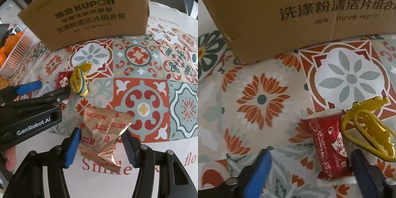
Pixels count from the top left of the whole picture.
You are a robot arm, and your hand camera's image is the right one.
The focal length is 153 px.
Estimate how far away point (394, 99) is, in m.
0.144
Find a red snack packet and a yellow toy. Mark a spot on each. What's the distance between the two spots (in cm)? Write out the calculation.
Red snack packet: pixel (331, 146), depth ≈ 11.3 cm
Yellow toy: pixel (372, 132), depth ≈ 11.9 cm
Difference in the image plane ≈ 3.7 cm
Depth difference = 11.9 − 11.3 = 0.6 cm
Total distance = √(difference in the image plane² + depth difference²) = √(3.7² + 0.6²) = 3.7 cm
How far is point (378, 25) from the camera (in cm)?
14.7
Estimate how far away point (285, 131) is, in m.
0.134
